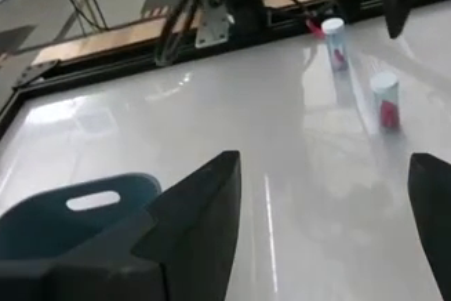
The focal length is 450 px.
In the gripper's forward direction, the gap from the tips to the pink-filled bottle at pixel (386, 102) measures 0.307 m.
Measured against the claw, the pink-filled bottle at pixel (386, 102) lies right.
Relative to the end effector, the slim bottle at pixel (334, 42) falls on the right.
The z-distance from the camera to the slim bottle at pixel (334, 42) is 0.539 m.
